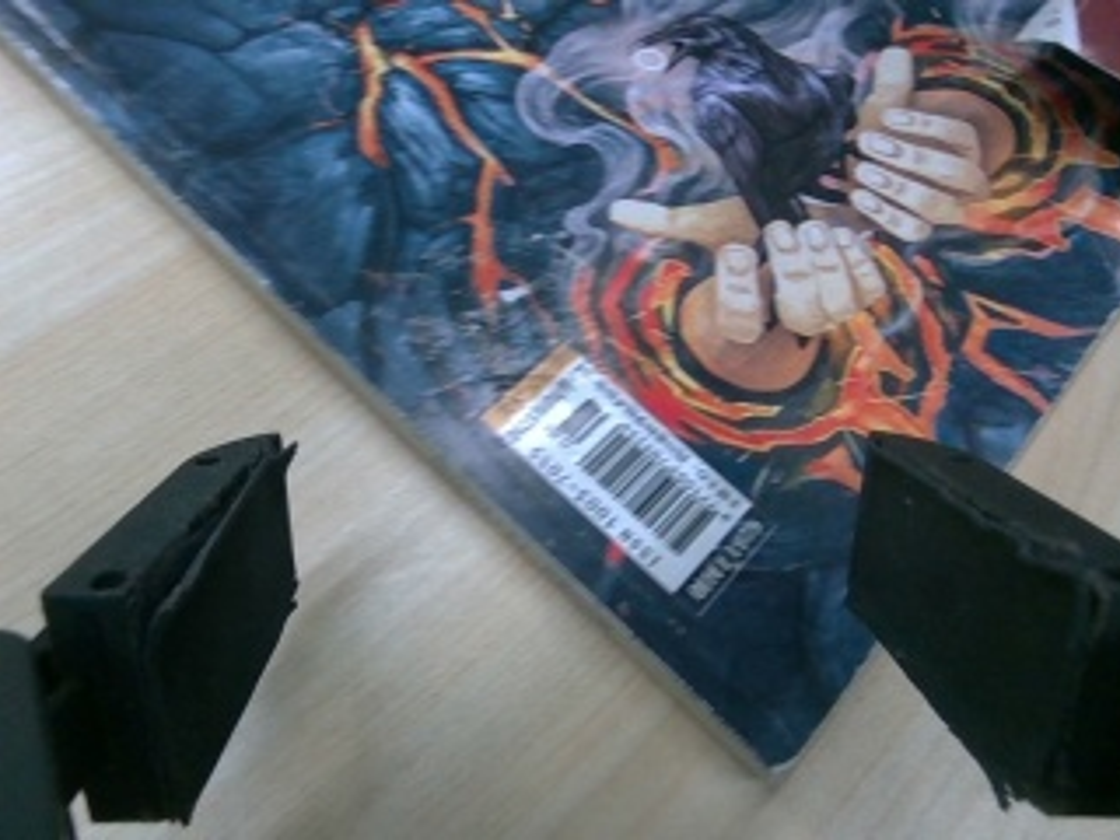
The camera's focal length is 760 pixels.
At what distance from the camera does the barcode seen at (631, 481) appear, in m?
0.122 meters

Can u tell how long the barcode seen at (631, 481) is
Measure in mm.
42 millimeters

